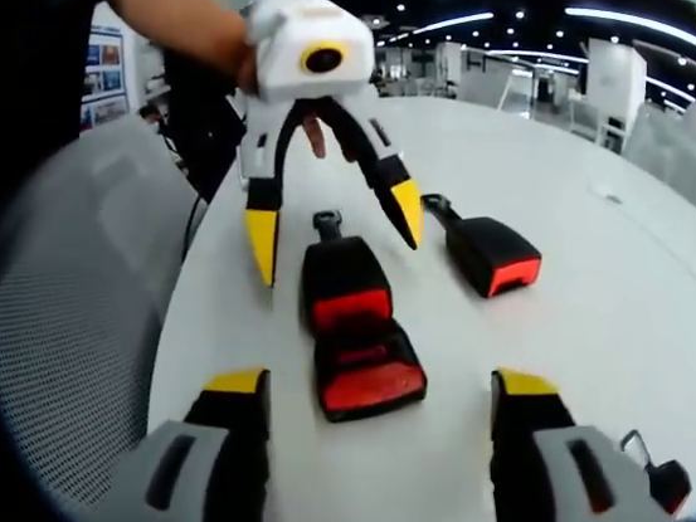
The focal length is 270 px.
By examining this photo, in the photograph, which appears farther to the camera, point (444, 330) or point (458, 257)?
point (458, 257)

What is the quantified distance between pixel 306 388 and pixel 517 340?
130mm

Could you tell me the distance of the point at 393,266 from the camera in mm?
205

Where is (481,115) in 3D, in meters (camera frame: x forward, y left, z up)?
(0.827, -0.510, 0.574)

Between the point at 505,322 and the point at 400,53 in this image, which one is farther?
the point at 400,53

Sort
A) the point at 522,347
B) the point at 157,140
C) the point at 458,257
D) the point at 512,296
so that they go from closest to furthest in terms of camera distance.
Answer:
1. the point at 522,347
2. the point at 512,296
3. the point at 458,257
4. the point at 157,140

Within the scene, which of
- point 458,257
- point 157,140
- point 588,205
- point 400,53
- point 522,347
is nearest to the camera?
point 522,347

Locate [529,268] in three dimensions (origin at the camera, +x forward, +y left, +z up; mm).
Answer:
(151, -123, -6)

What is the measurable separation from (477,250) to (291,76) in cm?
16.5

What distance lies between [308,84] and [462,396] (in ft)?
0.662

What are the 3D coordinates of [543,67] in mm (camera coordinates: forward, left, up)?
(3295, -4022, 4148)

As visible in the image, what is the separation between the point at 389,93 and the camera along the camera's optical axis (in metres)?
4.817

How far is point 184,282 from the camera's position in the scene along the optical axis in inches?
8.59

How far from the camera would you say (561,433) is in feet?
0.150

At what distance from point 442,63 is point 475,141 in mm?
6106

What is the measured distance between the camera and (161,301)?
22.2cm

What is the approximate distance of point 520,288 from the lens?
167 mm

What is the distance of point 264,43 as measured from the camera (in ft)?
0.378

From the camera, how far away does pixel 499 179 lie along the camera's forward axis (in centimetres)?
32.4

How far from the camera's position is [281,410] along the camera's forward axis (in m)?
0.124

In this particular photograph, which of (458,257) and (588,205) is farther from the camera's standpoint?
(588,205)

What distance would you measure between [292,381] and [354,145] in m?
0.161

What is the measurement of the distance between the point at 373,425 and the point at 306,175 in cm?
35.5
